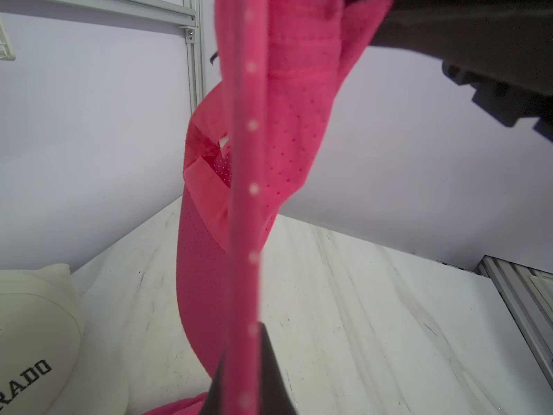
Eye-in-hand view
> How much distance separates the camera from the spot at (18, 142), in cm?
Roughly 27.9 centimetres
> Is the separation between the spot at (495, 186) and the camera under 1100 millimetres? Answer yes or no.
Yes
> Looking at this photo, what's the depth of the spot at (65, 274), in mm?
Roughly 289 millimetres
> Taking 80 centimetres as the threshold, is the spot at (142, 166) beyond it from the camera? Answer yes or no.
No
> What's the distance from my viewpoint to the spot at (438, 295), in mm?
Roughly 462 millimetres
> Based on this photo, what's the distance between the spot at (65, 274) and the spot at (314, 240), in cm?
Roughly 45.0 centimetres
